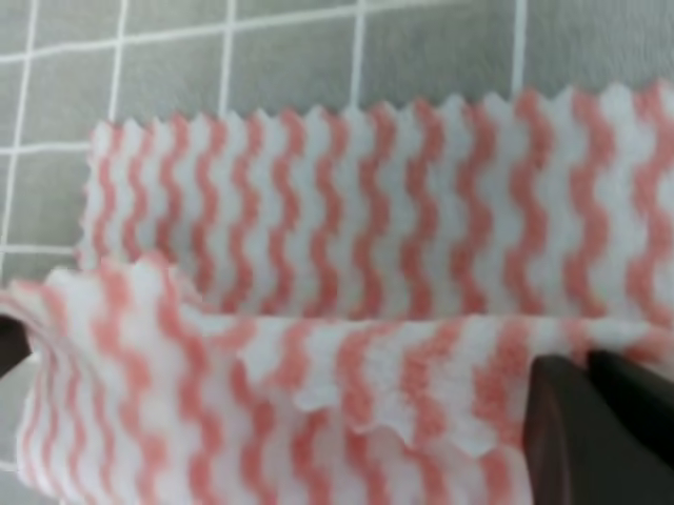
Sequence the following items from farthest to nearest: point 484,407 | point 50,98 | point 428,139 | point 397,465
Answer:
1. point 50,98
2. point 428,139
3. point 397,465
4. point 484,407

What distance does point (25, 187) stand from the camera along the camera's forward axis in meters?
0.243

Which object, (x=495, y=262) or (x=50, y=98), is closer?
(x=495, y=262)

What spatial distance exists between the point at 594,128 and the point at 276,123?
0.301ft

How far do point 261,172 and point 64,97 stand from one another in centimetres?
9.4

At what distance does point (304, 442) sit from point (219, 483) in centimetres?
2.6

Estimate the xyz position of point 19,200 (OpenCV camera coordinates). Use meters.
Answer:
(-0.115, -0.027, 0.243)

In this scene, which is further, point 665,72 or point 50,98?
point 50,98

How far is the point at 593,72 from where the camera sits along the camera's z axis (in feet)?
0.541

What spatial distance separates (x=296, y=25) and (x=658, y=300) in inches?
5.17

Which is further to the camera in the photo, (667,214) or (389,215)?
(389,215)

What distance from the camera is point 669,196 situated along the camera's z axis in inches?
6.01

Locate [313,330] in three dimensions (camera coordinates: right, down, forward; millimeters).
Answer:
(-3, 13, 143)

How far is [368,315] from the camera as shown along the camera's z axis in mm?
179

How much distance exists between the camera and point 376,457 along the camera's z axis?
0.150 meters

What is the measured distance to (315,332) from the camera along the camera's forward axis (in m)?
0.142

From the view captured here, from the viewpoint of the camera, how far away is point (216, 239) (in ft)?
0.664

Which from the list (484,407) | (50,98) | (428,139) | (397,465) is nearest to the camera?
(484,407)

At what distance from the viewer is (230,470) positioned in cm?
16.3

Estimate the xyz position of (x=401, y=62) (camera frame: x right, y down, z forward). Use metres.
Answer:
(0.022, -0.060, 0.186)

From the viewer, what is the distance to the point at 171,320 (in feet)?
0.525

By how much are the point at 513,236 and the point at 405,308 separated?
34 mm

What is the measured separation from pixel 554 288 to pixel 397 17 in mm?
91
